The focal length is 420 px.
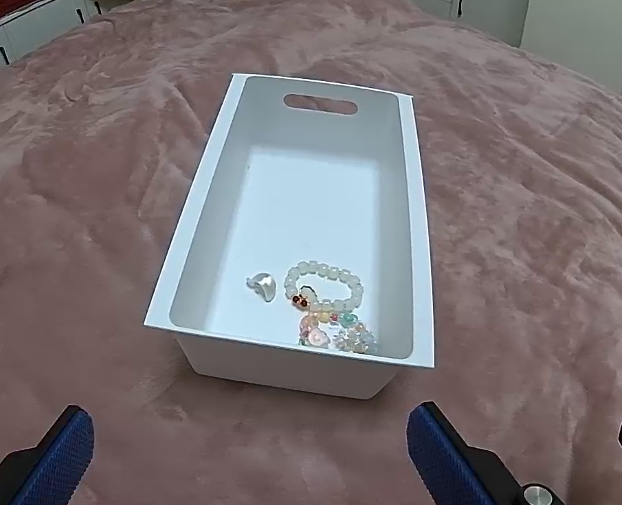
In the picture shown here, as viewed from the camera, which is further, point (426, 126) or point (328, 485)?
point (426, 126)

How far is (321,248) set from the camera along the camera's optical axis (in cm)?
40.9

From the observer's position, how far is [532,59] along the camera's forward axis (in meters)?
0.76

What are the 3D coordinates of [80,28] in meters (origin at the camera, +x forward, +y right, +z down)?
(0.919, -0.600, -0.642)

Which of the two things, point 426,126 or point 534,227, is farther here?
point 426,126

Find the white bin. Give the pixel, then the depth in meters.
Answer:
[417, 232], 0.305 meters

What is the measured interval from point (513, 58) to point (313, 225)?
662 mm

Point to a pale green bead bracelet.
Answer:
[328, 283]

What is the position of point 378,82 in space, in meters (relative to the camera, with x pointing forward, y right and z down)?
(0.598, 0.107, -0.256)

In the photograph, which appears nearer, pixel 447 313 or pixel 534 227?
pixel 447 313

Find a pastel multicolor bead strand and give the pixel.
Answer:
(335, 333)

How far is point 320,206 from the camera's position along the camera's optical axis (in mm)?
441

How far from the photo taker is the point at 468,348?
343 mm

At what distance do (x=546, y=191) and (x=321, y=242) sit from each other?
0.31 m

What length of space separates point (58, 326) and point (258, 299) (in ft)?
0.61

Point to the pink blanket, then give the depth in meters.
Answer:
(36,247), 0.376 meters

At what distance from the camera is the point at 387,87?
23.34 inches

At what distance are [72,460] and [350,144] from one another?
0.44 metres

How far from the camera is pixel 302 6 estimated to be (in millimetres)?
720

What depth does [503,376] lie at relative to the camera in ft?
1.06

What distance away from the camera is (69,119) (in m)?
0.55
